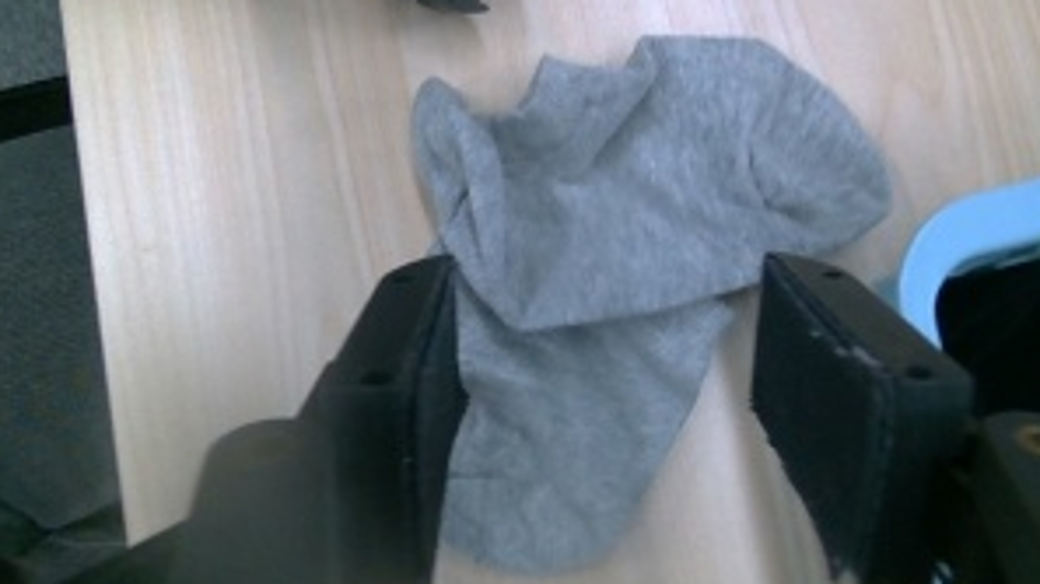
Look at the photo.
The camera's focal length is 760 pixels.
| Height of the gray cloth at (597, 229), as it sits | 3.2 centimetres |
